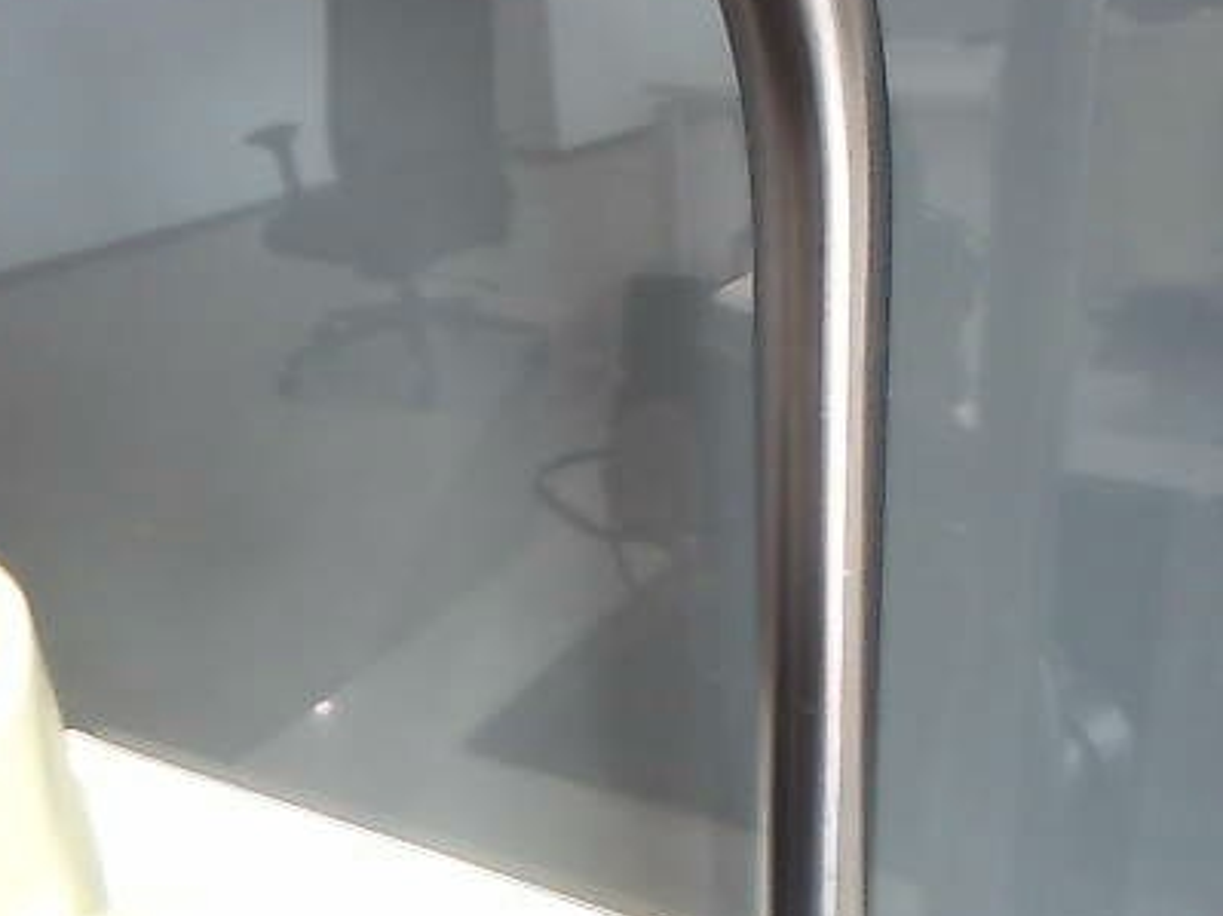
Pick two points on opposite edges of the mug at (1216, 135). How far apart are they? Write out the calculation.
Physical span ≈ 5.1 cm
Edges: (1216, 10), (1216, 274)
Apparent span = 274 − 10 = 264 px
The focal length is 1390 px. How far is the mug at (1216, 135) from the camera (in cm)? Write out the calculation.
Depth = focal length × physical span ÷ apparent span = 1390 × 5.1 ÷ 264 = 26.9 cm
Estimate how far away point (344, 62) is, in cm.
36.5
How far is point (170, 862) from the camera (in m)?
0.479
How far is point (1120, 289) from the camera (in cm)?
29.3
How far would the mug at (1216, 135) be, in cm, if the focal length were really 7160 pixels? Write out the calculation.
Depth = focal length × physical span ÷ apparent span = 7160 × 5.1 ÷ 264 = 138.3 cm
